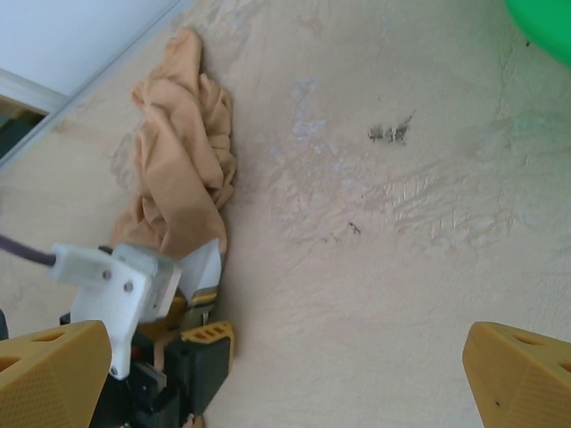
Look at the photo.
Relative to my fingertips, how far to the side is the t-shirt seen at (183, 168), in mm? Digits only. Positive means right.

-95

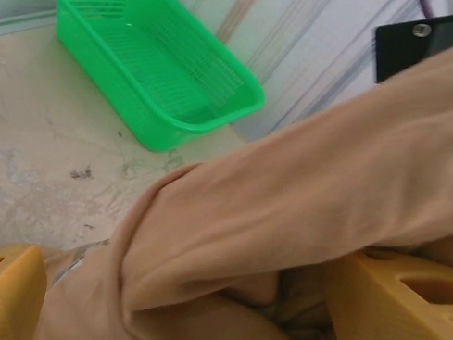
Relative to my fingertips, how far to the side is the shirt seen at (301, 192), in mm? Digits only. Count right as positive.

25

